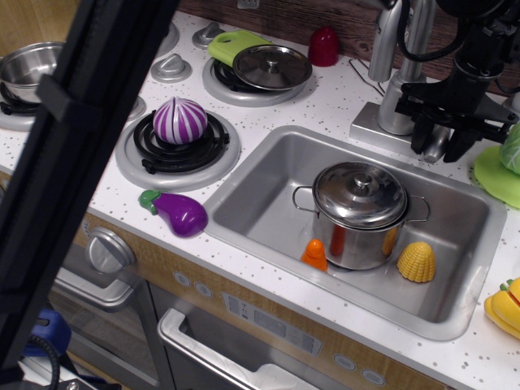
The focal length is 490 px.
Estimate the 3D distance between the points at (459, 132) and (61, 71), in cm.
40.8
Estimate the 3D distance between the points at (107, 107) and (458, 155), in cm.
39.4
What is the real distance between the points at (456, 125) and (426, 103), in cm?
3.4
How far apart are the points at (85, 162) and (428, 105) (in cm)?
36.7
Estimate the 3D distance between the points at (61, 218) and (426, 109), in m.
0.37
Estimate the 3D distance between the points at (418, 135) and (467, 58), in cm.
8.9
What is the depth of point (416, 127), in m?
0.46
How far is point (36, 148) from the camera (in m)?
0.16
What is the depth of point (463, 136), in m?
0.45
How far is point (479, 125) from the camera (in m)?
0.45
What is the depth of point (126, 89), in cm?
16.0
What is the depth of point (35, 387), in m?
0.26
